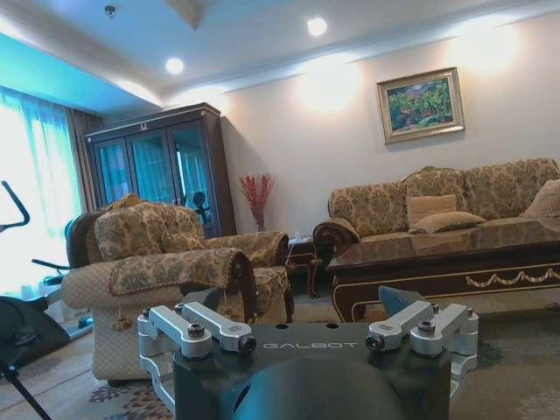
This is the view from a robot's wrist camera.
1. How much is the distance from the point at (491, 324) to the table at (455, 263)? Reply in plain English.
Straight-line distance, the point at (491, 324) to the table at (455, 263): 0.70 metres.
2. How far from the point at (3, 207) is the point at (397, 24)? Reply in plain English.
The distance separating the point at (397, 24) and the point at (3, 207) is roughly 4.25 metres.
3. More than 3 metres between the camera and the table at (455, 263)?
no
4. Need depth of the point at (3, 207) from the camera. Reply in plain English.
Looking through the camera, the point at (3, 207) is about 3.18 metres away.
